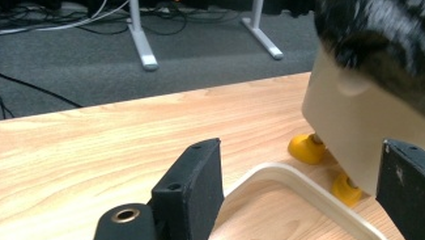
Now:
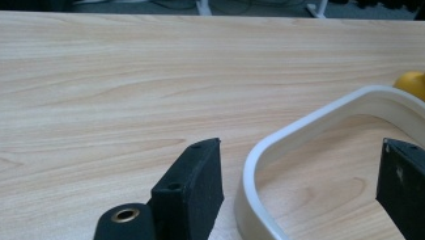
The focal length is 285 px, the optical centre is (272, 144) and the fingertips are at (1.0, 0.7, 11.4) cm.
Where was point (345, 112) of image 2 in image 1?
[245, 183]
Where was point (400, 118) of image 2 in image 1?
[288, 181]
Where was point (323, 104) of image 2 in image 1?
[230, 179]
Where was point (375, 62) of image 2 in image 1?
[276, 123]
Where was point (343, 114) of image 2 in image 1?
[244, 185]
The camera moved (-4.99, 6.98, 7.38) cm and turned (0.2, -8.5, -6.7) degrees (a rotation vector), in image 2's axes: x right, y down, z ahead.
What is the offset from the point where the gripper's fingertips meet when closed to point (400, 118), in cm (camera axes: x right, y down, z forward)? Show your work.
Match in image 1: (288, 181)
Lens distortion: small
Corrected for the turn = (288, 181) rotated by (-0.2, 8.5, 6.7) degrees = (326, 187)
Shift in x = 326 - 400 = -74 px
Pixels from centre = 326 - 272 = 54 px
Depth = (focal length * move right - pixels from centre * move ahead) / shift = (285 * (-4.99) - 54 * 7.38) / (-74) = (-1422.15 - 398.52) / (-74) = -1820.67 / (-74) = 24.6 cm
Right of the camera = (x - centre x) * depth / focal length = (400 - 272) * 24.6 / 285 = 11.0 cm
Down from the camera = (y - centre y) * depth / focal length = (118 - 144) * 24.6 / 285 = -2.2 cm
Offset = (right, down, depth) - fingertips = (11.0, -2.2, 24.6) - (1.0, 0.7, 11.4) = (10.0, -2.9, 13.2) cm
If I closed now, would that point be between the fingertips? no
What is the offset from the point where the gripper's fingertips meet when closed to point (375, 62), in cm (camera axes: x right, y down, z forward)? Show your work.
Match in image 1: (276, 123)
Lens distortion: small
Corrected for the turn = (276, 123) rotated by (-0.2, 8.5, 6.7) degrees = (321, 127)
Shift in y = 127 - 62 = 65 px
Pixels from centre = 127 - 144 = -17 px
Depth = (focal length * move down - pixels from centre * move ahead) / shift = (285 * 6.98 - (-17) * 7.38) / 65 = (1989.3 - (-125.46)) / 65 = 2114.76 / 65 = 32.5 cm
Right of the camera ≈ 11.9 cm
Down from the camera ≈ -9.5 cm
Offset = (right, down, depth) - fingertips = (11.9, -9.5, 32.5) - (1.0, 0.7, 11.4) = (10.9, -10.2, 21.1) cm
If I closed now, would that point be between the fingertips? no
